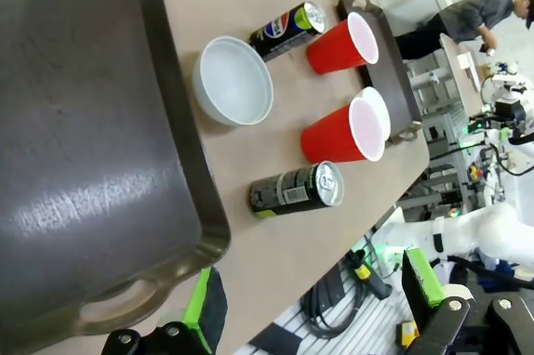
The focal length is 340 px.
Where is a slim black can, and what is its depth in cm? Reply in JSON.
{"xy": [302, 22], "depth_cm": 44.0}
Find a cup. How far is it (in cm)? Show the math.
Location: (348, 46)
Edges: (328, 31), (356, 66)
Apparent span = sqrt((356 - 328)**2 + (66 - 31)**2) = 45 px
Actual span ~ 8.0 cm
Depth = focal length * actual span / apparent span = 340 * 8.0 / 45 = 60.4 cm
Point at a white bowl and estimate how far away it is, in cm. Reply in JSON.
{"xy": [233, 85], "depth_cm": 45.2}
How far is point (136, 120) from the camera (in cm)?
34.4
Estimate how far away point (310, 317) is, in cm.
73.1
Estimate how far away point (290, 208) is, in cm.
40.7
